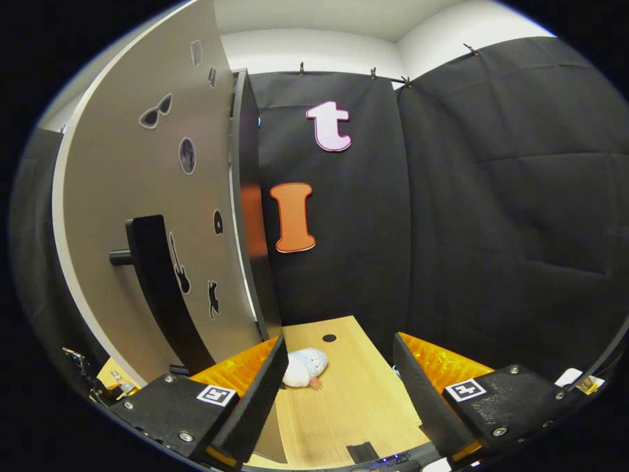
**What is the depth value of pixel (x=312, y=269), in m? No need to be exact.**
0.96

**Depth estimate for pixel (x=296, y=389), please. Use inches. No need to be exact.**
21

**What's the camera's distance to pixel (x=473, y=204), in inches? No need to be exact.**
25

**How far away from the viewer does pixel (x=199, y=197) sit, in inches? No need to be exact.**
10

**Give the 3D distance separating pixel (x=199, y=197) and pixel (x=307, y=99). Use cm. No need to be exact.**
85

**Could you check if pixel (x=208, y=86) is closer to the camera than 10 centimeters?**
No

